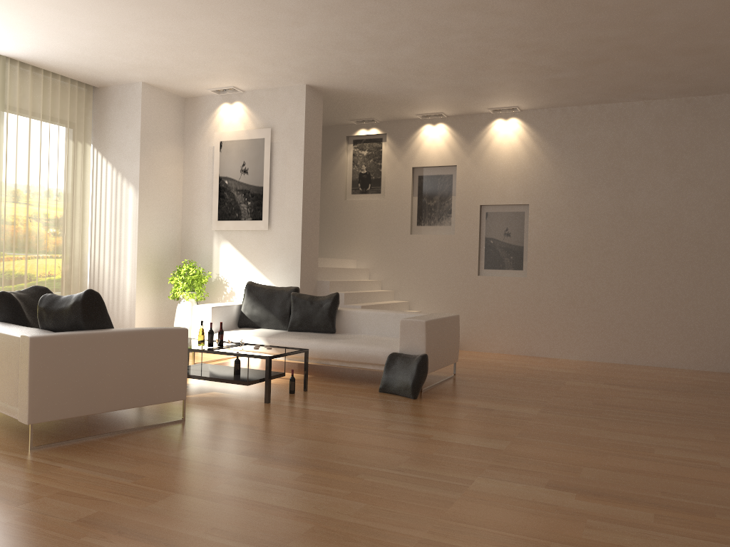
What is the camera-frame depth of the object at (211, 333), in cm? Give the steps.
Edge pixels: (211, 322), (210, 347)
True size across the view ≈ 24.9 cm
Size in pixels = sqrt((211 - 210)^2 + (347 - 322)^2) = 25 px
Focal length ≈ 630 px
Depth = focal length * true size / size in pixels = 630 * 24.9 / 25 = 627.5 cm
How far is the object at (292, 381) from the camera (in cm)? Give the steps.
Edge pixels: (292, 369), (292, 394)
True size across the view ≈ 24.6 cm
Size in pixels = 394 - 369 = 25 px
Depth = focal length * true size / size in pixels = 630 * 24.6 / 25 = 619.9 cm
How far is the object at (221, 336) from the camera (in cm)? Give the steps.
Edge pixels: (221, 321), (220, 347)
True size across the view ≈ 26.6 cm
Size in pixels = sqrt((221 - 220)^2 + (347 - 321)^2) = 26 px
Depth = focal length * true size / size in pixels = 630 * 26.6 / 26 = 644.5 cm
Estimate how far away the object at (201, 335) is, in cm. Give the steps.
Edge pixels: (201, 320), (201, 346)
True size across the view ≈ 26.2 cm
Size in pixels = 346 - 320 = 26 px
Depth = focal length * true size / size in pixels = 630 * 26.2 / 26 = 634.8 cm
